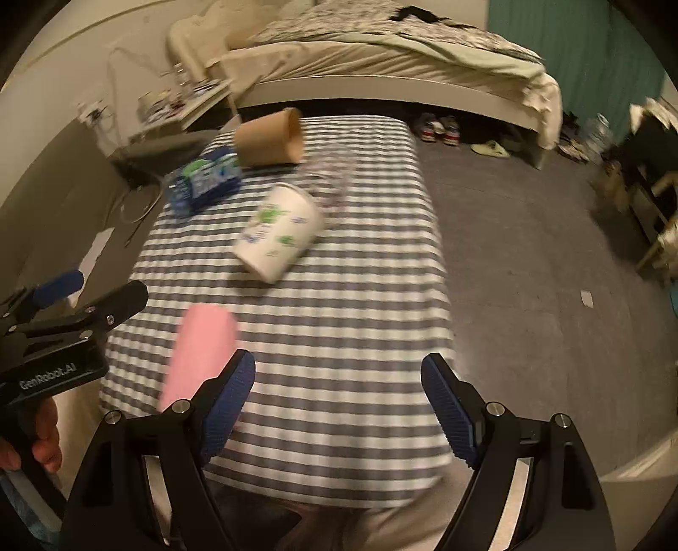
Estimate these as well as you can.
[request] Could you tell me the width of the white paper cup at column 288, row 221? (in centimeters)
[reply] 5.9 centimeters
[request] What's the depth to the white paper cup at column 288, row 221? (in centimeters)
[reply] 22.9 centimeters
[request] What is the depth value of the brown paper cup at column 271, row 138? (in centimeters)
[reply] 30.7 centimeters
